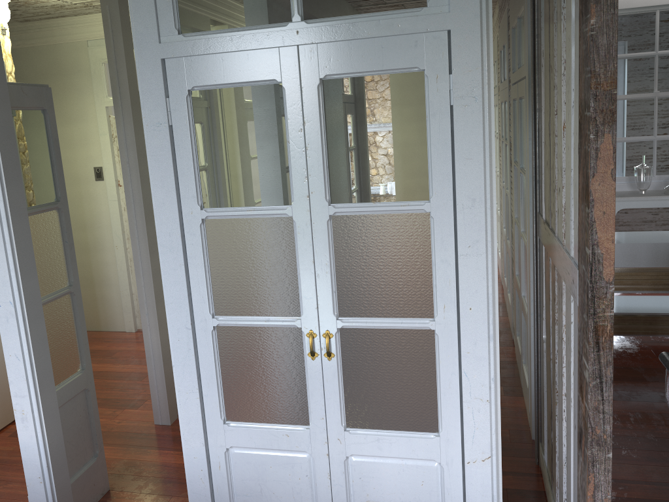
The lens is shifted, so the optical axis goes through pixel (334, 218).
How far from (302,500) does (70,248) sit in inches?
65.6

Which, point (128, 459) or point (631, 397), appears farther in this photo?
point (631, 397)

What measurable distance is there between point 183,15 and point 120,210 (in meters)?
3.77

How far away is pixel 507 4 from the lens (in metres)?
4.56

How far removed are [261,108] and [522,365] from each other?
2763mm

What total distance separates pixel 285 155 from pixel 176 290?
0.70m

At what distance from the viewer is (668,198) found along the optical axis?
424 centimetres

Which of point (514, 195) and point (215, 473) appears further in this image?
point (514, 195)

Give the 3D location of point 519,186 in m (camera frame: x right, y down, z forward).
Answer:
(1.21, -0.21, 3.78)

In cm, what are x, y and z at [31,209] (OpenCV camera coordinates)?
(-140, -4, 268)

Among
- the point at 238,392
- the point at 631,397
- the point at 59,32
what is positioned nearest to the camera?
the point at 238,392

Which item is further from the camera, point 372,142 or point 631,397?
point 631,397

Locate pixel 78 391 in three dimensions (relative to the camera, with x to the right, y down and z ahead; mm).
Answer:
(-1309, 884, 2952)

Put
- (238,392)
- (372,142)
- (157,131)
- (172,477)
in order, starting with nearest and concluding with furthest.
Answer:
(372,142) → (157,131) → (238,392) → (172,477)

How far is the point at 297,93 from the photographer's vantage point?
2.04 metres

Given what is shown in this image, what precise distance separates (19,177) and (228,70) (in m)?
1.11

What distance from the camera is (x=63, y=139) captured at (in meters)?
5.49

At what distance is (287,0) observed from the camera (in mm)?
2006

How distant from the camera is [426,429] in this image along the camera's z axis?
2178 mm

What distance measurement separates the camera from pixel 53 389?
8.69 feet

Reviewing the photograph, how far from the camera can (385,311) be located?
213cm

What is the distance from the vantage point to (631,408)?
3.66m

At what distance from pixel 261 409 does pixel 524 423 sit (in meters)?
1.99
